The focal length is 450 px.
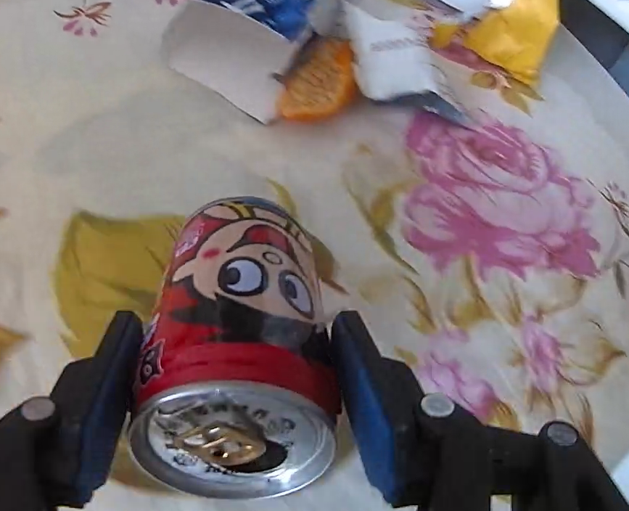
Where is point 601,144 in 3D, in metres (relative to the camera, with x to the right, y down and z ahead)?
(0.262, -0.089, 0.331)

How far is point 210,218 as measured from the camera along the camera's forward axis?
13.6cm

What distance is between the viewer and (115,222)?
176mm

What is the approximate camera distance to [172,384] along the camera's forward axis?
0.09m

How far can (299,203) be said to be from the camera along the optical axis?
0.21m

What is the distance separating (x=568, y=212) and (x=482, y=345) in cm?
13.1

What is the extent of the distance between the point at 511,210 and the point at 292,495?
195mm

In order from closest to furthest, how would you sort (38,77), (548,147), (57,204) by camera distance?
(57,204) → (38,77) → (548,147)

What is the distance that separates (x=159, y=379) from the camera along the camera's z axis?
8.8 centimetres

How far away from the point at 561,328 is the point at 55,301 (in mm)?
250

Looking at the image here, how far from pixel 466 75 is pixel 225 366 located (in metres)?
0.30

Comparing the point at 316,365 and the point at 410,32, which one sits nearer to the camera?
the point at 316,365

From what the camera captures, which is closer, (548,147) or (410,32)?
(410,32)

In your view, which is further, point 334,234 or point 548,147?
point 548,147

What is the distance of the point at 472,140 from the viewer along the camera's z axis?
269 mm

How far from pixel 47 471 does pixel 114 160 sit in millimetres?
160

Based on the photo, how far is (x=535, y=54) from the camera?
0.997ft

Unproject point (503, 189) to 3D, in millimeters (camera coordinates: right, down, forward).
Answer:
(117, -38, 256)

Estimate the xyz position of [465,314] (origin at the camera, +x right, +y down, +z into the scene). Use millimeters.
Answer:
(74, 29, 208)

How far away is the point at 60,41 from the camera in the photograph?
214mm

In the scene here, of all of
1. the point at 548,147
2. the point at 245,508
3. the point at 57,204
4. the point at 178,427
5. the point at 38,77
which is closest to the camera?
the point at 178,427

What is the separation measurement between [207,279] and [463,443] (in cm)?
7.3

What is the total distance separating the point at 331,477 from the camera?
15.6 cm
